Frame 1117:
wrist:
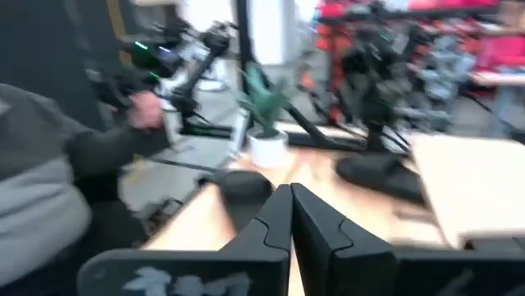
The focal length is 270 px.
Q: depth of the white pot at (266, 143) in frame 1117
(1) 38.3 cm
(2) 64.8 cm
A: (2) 64.8 cm
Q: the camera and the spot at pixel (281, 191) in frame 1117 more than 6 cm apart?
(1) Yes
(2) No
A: (1) Yes
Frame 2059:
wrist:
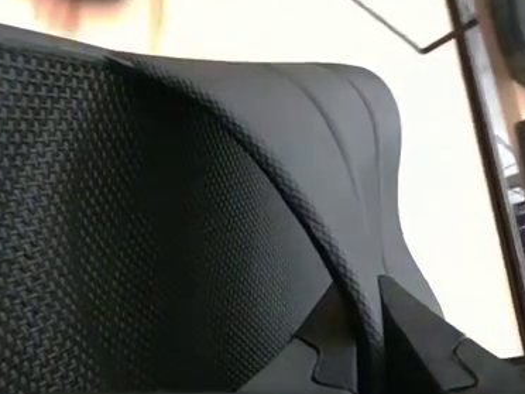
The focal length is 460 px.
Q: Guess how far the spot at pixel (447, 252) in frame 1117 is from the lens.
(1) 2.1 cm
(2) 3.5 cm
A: (2) 3.5 cm
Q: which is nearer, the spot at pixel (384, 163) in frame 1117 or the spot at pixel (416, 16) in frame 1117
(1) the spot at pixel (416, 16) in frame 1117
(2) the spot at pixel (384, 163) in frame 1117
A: (2) the spot at pixel (384, 163) in frame 1117
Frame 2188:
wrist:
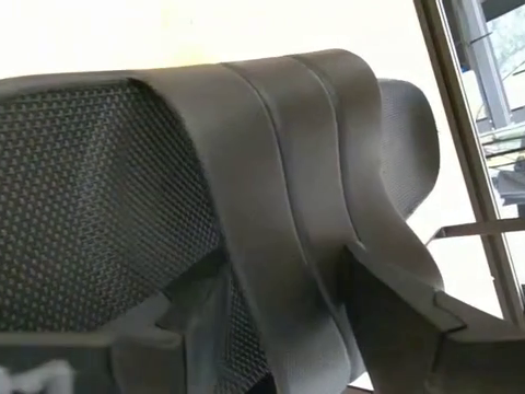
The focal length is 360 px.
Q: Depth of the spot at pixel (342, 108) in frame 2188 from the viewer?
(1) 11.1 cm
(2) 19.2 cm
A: (1) 11.1 cm
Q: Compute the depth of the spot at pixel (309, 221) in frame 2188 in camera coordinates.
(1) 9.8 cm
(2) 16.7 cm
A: (1) 9.8 cm
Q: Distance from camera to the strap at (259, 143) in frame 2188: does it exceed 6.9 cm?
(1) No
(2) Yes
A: (2) Yes
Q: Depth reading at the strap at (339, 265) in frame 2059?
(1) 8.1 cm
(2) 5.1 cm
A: (1) 8.1 cm
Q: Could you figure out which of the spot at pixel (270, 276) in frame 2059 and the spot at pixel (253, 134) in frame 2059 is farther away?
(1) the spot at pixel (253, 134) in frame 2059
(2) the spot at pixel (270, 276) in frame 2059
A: (2) the spot at pixel (270, 276) in frame 2059
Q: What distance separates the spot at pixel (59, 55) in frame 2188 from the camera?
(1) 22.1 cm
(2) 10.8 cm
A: (2) 10.8 cm
